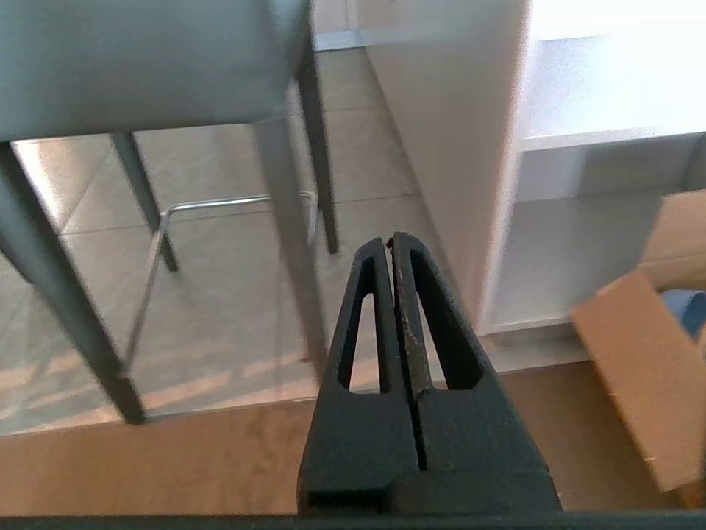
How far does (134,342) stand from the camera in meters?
0.80

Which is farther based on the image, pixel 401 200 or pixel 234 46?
pixel 401 200

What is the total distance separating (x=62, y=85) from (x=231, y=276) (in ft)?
2.19

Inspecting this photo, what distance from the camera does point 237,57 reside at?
446 mm

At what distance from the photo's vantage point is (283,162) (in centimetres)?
52.6

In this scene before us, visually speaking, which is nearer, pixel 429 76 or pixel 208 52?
pixel 208 52

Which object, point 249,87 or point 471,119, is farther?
point 471,119

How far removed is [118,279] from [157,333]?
22.6 cm

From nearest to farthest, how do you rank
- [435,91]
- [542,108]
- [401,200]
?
[542,108] < [435,91] < [401,200]

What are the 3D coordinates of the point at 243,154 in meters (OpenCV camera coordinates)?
(-0.347, -0.352, 1.512)

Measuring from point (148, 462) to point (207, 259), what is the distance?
1.635 ft

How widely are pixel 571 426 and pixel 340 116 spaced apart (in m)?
1.25

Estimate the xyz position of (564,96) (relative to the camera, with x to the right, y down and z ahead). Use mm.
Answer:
(280, -223, 623)

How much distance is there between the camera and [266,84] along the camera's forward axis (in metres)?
0.47

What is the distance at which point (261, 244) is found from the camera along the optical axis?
116.9 centimetres

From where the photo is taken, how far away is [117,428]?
2.697ft

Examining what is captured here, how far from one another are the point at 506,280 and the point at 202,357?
59.3 centimetres

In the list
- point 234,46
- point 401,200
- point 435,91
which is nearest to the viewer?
point 234,46

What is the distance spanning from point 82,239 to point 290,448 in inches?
33.21

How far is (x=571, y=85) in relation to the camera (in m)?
0.65

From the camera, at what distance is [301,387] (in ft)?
2.82

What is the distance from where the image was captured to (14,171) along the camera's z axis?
21.38 inches

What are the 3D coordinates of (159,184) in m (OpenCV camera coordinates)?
(-0.575, -0.239, 1.412)
